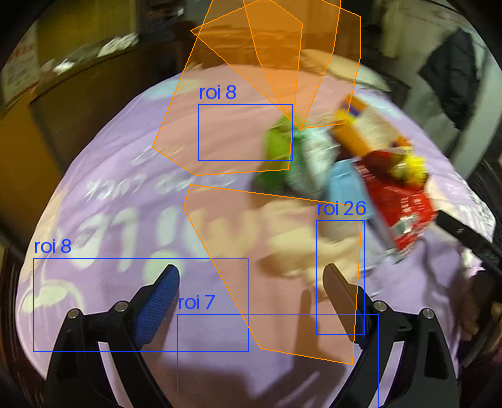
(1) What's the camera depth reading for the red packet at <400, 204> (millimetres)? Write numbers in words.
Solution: One hundred forty-three millimetres
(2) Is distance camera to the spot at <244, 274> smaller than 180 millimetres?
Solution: Yes
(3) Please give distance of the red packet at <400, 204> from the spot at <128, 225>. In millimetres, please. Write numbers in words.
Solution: Two hundred fifty-four millimetres
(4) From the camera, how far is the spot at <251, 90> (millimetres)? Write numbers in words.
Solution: Three hundred fifty-seven millimetres
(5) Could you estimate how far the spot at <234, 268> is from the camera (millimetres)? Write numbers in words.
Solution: One hundred forty millimetres
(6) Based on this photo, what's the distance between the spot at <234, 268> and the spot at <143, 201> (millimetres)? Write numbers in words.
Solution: One hundred twelve millimetres
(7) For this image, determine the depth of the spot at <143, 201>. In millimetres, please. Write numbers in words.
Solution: One hundred seventy millimetres
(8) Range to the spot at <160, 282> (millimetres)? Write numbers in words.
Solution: Ninety millimetres
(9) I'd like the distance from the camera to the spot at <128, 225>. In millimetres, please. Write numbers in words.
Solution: One hundred fifty-two millimetres
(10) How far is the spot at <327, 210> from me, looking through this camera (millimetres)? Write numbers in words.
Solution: One hundred fifty-eight millimetres
